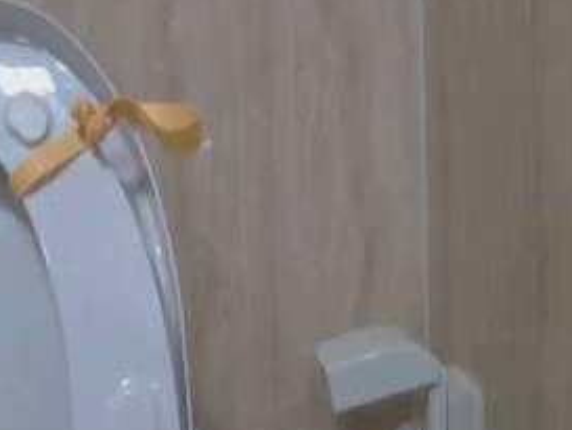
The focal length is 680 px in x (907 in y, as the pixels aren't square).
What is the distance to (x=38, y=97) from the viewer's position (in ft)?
1.73

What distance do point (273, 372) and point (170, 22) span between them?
34.1cm

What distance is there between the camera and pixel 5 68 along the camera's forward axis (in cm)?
53.5

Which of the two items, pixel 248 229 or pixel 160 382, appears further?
pixel 248 229

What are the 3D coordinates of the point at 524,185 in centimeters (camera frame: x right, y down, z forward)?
(20.3, -1.8, 65.0)

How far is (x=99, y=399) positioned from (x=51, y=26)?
24.0cm

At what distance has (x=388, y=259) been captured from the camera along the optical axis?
85.8 centimetres

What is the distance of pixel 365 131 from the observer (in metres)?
0.85

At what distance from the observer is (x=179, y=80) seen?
32.25 inches

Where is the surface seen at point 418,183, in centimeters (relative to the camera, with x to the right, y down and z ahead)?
(15.1, -2.7, 86.3)

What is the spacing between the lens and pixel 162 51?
816 mm

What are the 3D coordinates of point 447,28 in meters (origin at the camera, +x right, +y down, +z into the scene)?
(0.170, -0.152, 0.805)

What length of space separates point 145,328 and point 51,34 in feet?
0.68

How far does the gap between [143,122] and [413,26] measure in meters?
0.45

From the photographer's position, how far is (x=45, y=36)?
0.55 m

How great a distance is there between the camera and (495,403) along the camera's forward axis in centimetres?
70.6

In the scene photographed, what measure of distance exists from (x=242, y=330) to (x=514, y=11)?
15.21 inches

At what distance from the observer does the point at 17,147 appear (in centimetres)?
51.3

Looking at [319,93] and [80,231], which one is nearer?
[80,231]

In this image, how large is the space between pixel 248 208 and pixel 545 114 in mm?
340

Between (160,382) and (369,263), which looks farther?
(369,263)
